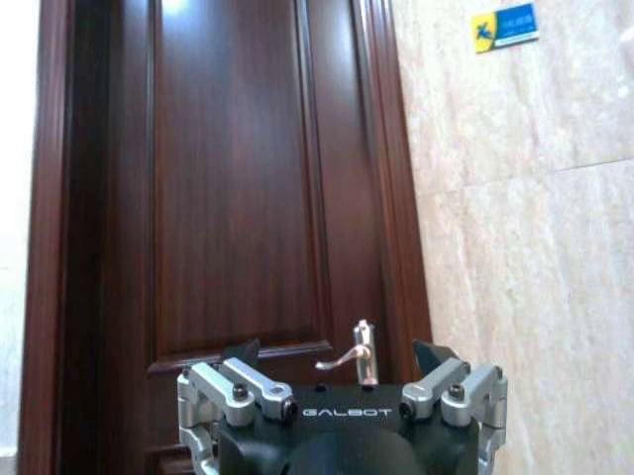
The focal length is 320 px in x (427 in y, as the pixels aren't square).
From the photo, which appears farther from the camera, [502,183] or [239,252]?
[239,252]

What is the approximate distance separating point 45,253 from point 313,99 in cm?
65.0

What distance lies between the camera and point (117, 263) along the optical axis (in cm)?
79.2

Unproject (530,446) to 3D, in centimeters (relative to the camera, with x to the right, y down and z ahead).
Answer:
(35.7, 26.7, 55.2)

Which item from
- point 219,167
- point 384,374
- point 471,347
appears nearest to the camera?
point 471,347

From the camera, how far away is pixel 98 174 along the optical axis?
0.807 m

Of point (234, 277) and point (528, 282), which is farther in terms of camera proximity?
point (234, 277)

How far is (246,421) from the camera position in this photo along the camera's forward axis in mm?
127

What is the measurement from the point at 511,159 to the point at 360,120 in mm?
327

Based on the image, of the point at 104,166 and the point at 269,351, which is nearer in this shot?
the point at 269,351

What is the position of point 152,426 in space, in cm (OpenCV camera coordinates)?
(-39.3, 31.8, 72.8)

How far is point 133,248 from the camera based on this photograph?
0.793 m

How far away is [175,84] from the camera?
2.762 ft

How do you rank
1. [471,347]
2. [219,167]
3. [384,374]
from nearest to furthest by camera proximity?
[471,347] < [384,374] < [219,167]

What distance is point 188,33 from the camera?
85.7 centimetres

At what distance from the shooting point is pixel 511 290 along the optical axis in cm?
59.1

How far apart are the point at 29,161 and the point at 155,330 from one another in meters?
0.429

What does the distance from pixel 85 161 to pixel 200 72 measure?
324 millimetres

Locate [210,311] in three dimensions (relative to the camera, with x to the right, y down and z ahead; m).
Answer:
(-0.264, 0.123, 0.750)

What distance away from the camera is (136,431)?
729 millimetres

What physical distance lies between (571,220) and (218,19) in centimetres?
88.7

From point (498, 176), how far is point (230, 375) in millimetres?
627

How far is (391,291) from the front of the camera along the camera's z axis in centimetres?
61.4
